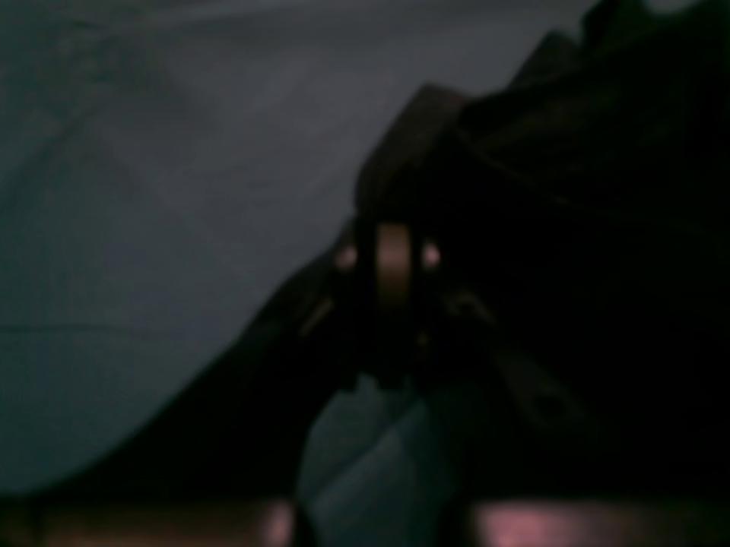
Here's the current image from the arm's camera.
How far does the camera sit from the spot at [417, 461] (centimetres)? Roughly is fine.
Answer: roughly 18 centimetres
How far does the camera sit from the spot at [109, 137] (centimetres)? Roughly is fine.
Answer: roughly 21 centimetres
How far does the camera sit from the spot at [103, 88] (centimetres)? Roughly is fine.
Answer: roughly 21 centimetres
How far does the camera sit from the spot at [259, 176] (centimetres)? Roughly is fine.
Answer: roughly 20 centimetres
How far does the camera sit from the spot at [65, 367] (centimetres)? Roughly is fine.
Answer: roughly 21 centimetres
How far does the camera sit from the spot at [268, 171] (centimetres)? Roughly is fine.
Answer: roughly 20 centimetres
